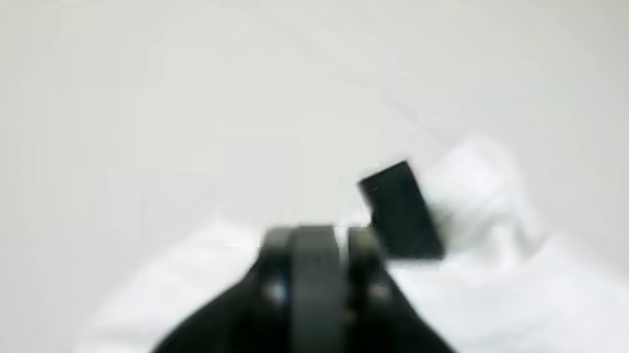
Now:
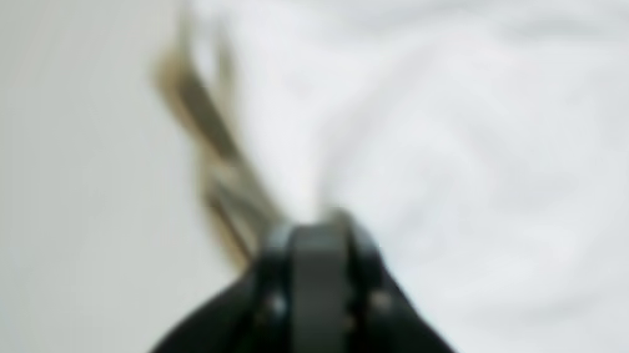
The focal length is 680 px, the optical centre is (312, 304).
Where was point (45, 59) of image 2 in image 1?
out of view
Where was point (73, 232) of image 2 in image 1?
out of view
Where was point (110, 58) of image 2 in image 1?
[28, 352]
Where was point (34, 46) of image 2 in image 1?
out of view
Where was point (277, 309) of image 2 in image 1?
on the gripper
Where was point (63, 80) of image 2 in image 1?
out of view
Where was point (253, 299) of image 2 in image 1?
on the gripper
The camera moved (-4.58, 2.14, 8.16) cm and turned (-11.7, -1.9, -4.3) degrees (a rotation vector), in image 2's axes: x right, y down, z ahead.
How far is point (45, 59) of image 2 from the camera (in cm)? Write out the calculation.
In image 1: out of view, so can't triangulate
Estimated depth: about 17.2 cm
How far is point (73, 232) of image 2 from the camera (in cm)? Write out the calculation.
In image 1: out of view, so can't triangulate
Estimated depth: about 15.3 cm
